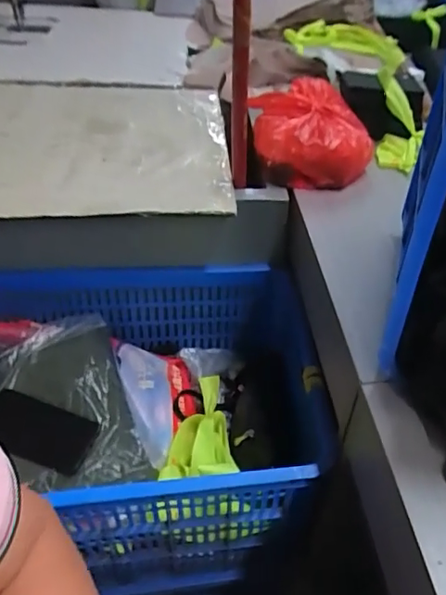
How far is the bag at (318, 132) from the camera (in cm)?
94.3
